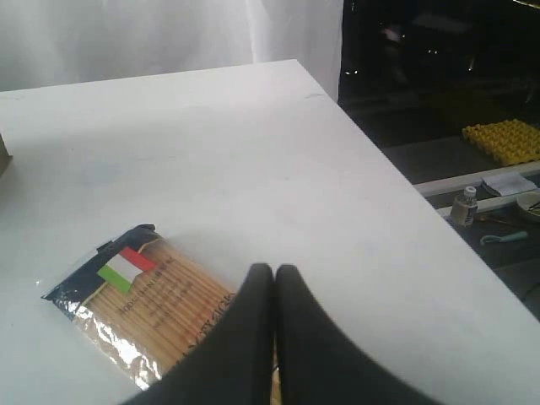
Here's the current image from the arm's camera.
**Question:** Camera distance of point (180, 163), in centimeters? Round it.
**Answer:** around 48 centimeters

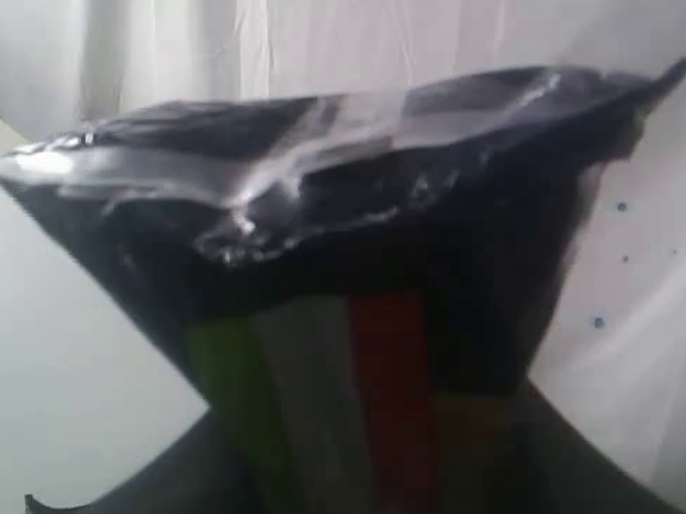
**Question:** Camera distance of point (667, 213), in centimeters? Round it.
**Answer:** around 50 centimeters

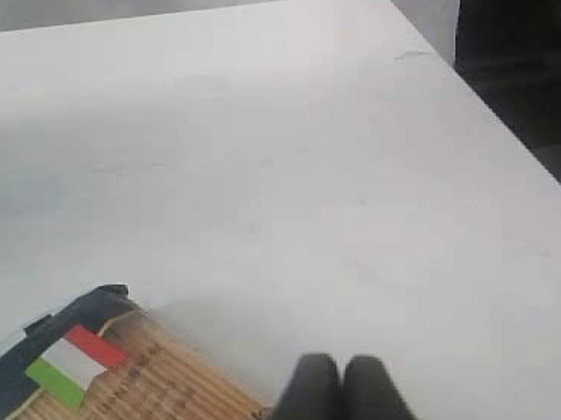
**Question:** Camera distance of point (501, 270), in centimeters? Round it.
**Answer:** around 40 centimeters

